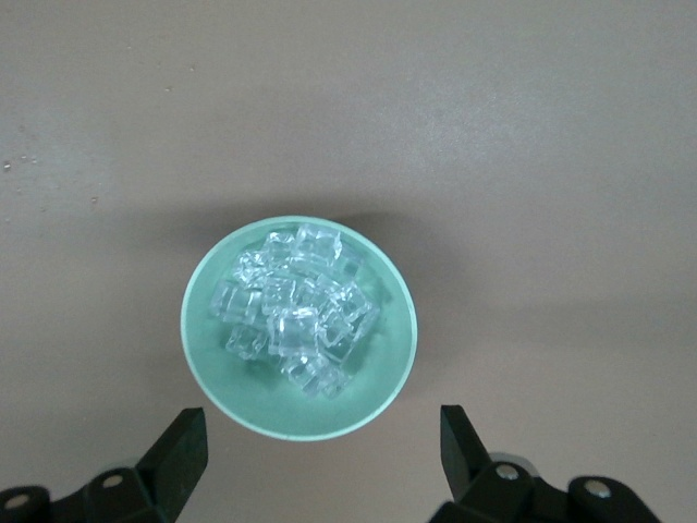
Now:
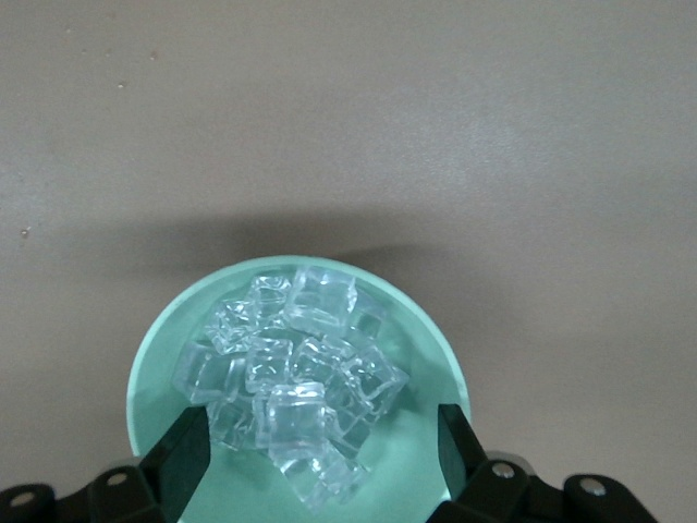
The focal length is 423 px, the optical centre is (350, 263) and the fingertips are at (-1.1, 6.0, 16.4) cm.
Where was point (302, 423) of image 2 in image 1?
[302, 335]
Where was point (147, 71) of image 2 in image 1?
[188, 79]
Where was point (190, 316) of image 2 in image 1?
[221, 262]
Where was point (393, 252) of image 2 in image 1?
[371, 218]
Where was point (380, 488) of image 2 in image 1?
[358, 389]
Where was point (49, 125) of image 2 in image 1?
[113, 118]
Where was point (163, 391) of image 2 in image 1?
[204, 315]
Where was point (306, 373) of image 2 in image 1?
[305, 302]
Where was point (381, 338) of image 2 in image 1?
[360, 280]
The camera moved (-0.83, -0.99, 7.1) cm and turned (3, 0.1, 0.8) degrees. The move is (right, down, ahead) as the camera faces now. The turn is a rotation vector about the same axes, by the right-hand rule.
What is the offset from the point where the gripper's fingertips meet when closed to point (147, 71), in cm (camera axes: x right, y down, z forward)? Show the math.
Match in image 1: (188, 79)
Lens distortion: small
With the camera's turn undone = (188, 79) rotated by (-3, -0.1, -0.8) degrees = (188, 107)
Disparity in x = 188 - 147 = 41 px
Pixels from centre = 188 - 350 = -162 px
Depth = (focal length · move right - pixels from centre · move ahead) / disparity = (423 · (-0.83) - (-162) · 7.1) / 41 = (-351.09 - (-1150.2)) / 41 = 799.11 / 41 = 19.5 cm
Right of the camera ≈ -9.5 cm
Down from the camera ≈ -9.0 cm
From the fingertips = (right, down, depth) - fingertips = (-9.5, -9.0, 19.5) - (-1.1, 6.0, 16.4) = (-8.4, -15.0, 3.1) cm
Is that point where the fingertips would close? no
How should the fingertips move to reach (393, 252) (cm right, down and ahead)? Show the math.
Match in image 1: (371, 218)
Lens distortion: small
With the camera's turn undone = (371, 218) rotated by (-3, -0.1, -0.8) degrees = (370, 240)
Disparity in x = 370 - 393 = -23 px
Pixels from centre = 370 - 350 = 20 px
Depth = (focal length · move right - pixels from centre · move ahead) / disparity = (423 · (-0.83) - 20 · 7.1) / (-23) = (-351.09 - 142) / (-23) = -493.09 / (-23) = 21.4 cm
Right of the camera = (x - centre x) · depth / focal length = (393 - 350) · 21.4 / 423 = 2.2 cm
Down from the camera = (y - centre y) · depth / focal length = (252 - 263) · 21.4 / 423 = -0.6 cm
From the fingertips = (right, down, depth) - fingertips = (2.2, -0.6, 21.4) - (-1.1, 6.0, 16.4) = (3.3, -6.6, 5.0) cm
Is that point where the fingertips would close? no
